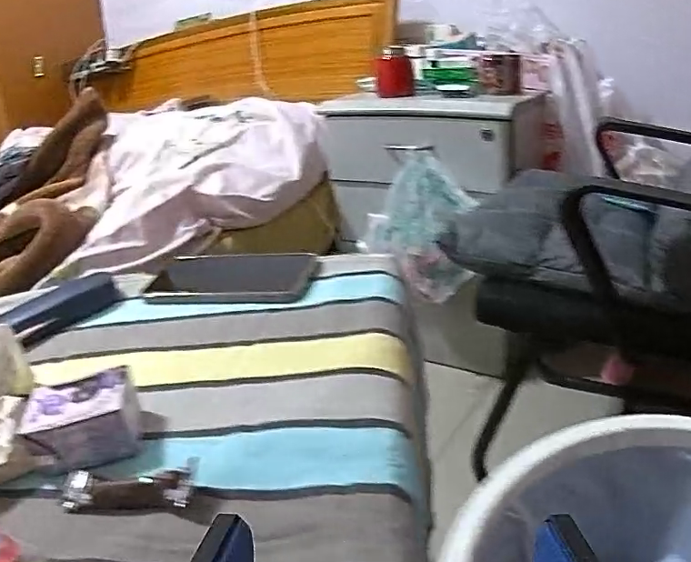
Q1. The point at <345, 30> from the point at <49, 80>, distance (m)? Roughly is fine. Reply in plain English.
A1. The point at <345, 30> and the point at <49, 80> sit about 1.32 m from each other.

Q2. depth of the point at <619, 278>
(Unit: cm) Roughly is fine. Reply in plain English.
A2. In camera coordinates, the point at <619, 278> has a depth of 59 cm.

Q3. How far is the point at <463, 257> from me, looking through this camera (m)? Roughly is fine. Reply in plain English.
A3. The depth of the point at <463, 257> is 0.69 m.

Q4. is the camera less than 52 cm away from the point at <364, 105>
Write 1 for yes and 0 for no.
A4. 0

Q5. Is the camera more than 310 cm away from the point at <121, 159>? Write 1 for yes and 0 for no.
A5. 0

